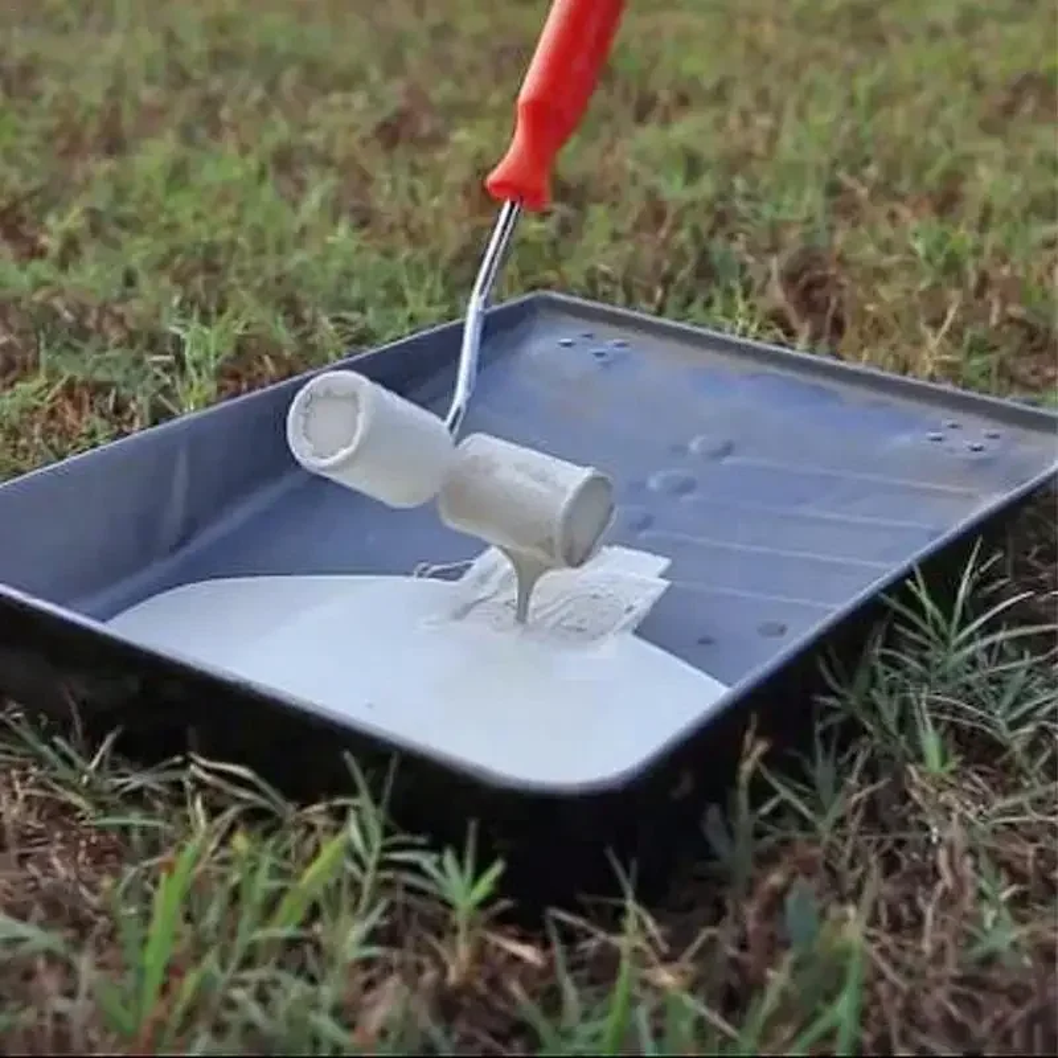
The Euclidean distance from the metal rod located at (479, 314) to the surface at (179, 530) measures 0.17 meters.
The metal rod appears at a camera distance of 1.42 meters.
The distance from the camera to the surface at (1045, 541) is 1.38 meters.
The vector from the surface at (774, 533) to the surface at (501, 528) has a length of 0.14 meters.
The surface at (501, 528) lies at roughly 1.24 meters from the camera.
